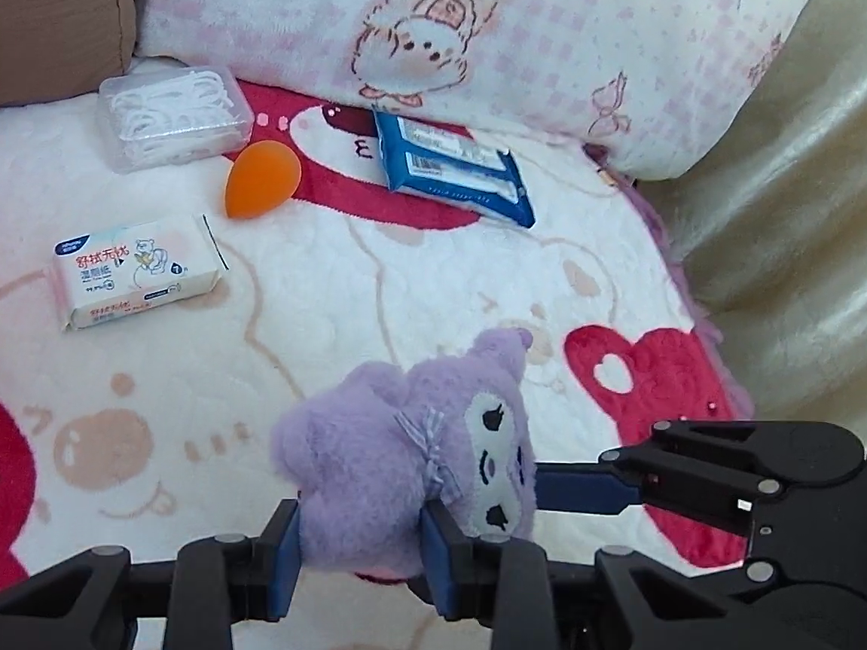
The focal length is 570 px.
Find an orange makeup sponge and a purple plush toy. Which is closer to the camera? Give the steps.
Orange makeup sponge: at (267, 174), depth: about 30.4 cm
Purple plush toy: at (383, 443), depth: about 14.8 cm
Comparison: 14.8 < 30.4
Closer: purple plush toy
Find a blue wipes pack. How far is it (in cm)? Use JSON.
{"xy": [438, 164], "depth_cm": 37.1}
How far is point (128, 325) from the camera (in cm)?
26.8
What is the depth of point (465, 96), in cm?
41.1
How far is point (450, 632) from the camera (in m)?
0.26
